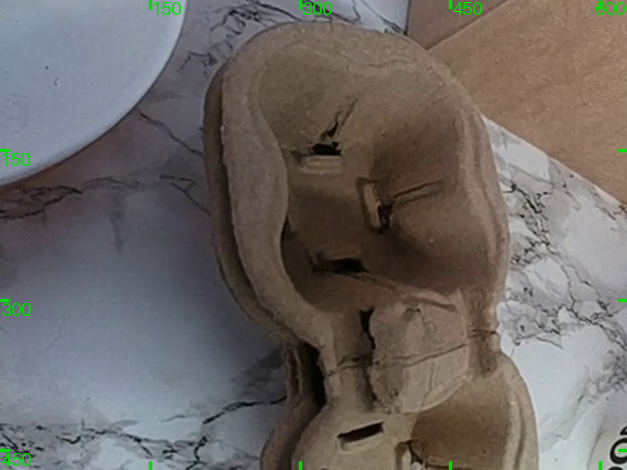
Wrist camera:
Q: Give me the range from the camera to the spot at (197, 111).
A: 7.0 in.
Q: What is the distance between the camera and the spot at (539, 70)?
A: 8.1 in.
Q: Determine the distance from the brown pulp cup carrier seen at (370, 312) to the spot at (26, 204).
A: 4.6 in.
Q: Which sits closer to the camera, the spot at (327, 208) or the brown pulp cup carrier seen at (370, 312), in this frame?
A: The brown pulp cup carrier seen at (370, 312).
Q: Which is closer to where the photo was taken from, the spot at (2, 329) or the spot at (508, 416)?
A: The spot at (2, 329).
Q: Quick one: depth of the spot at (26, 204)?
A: 5.6 in.
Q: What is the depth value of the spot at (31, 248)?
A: 5.5 in.
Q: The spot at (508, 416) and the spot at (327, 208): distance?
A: 4.0 in.
